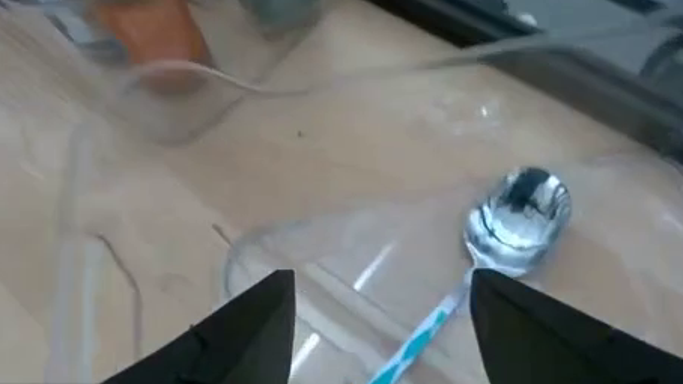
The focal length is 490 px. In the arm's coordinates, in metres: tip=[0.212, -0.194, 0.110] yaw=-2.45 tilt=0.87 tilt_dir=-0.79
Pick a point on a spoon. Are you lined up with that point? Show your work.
Spoon: pixel (500, 246)
Spot straight below the gripper: (388, 373)
Error right in the image ≈ 0.051 m
Error up in the image ≈ 0.050 m
Image right, in the arm's axes = (cos(yaw), sin(yaw)) = (cos(-2.45), sin(-2.45)) = (-0.770, -0.638)
Image up, in the arm's axes = (-sin(yaw), cos(yaw)) = (0.638, -0.770)
Move = error right * image right + error up * image up = 0.051 * (-0.770, -0.638) + 0.050 * (0.638, -0.770) = (-0.007, -0.071) m
New position = tip + move = (0.212, -0.194) + (-0.007, -0.071) = (0.205, -0.265) m
Distance to move = sqrt((-0.007)^2 + (-0.071)^2) = 0.071 m
Lined up (within 0.02 m)? 0.071 >= 0.02, so no
